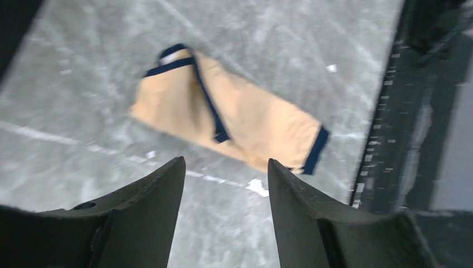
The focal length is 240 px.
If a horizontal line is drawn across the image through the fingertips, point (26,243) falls below it.
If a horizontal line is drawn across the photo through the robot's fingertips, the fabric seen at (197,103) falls above it.
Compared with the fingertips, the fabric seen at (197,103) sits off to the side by 3.6 cm left.
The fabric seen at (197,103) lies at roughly 25.7 cm from the camera.
